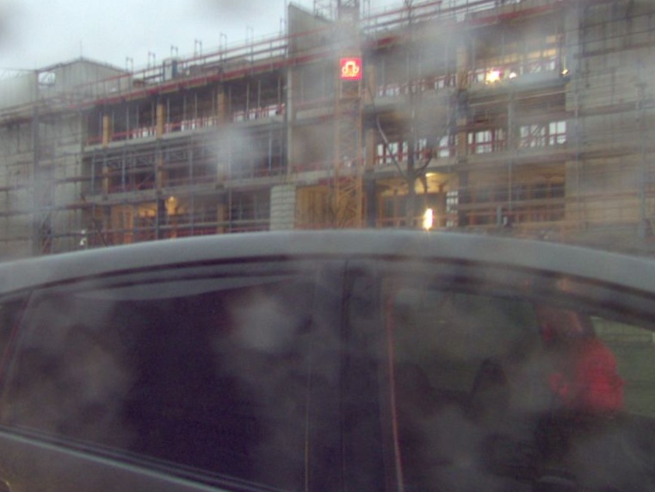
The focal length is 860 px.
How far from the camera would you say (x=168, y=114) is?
2351 inches

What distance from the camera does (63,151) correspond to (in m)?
64.7

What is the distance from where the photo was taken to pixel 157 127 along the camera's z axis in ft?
196

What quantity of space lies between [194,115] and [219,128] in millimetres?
2514

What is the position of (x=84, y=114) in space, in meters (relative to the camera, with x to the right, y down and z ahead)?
(-18.37, -9.82, 63.45)

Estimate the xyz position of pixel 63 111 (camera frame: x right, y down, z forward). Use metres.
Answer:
(-19.84, -9.98, 62.72)

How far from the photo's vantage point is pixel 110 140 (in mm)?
62346

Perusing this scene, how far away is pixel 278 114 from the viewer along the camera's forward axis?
54979mm

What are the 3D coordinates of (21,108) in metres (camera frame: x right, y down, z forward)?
(-24.97, -11.13, 67.47)

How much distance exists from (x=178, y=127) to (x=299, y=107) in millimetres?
9603

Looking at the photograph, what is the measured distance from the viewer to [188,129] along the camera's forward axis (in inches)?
2534

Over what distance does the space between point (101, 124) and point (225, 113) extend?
1379 centimetres

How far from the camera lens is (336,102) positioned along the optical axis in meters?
48.6

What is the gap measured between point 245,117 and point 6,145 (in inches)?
958

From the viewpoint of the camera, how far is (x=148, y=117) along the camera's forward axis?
66.2m

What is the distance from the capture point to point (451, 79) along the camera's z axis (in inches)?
419
